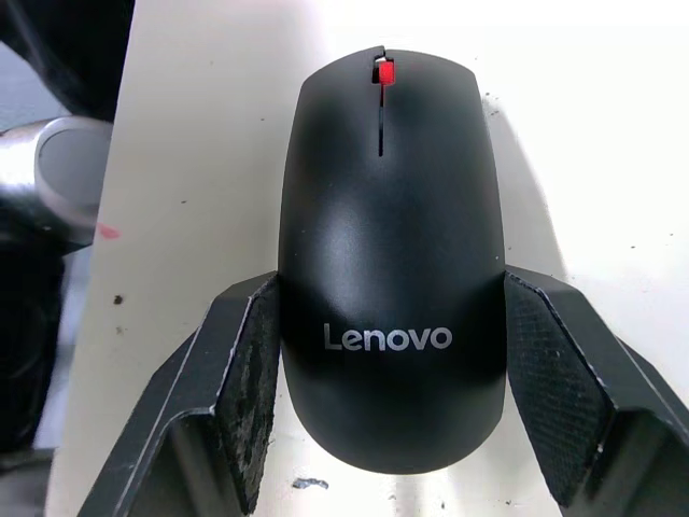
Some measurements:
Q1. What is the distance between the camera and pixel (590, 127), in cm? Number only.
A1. 12.8

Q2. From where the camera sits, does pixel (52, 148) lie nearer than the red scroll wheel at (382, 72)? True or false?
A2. false

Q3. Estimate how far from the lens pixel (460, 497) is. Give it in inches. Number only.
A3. 4.1

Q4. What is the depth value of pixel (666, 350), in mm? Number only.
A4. 108

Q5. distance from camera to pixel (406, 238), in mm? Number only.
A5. 87

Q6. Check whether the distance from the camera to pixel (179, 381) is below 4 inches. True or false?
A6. true

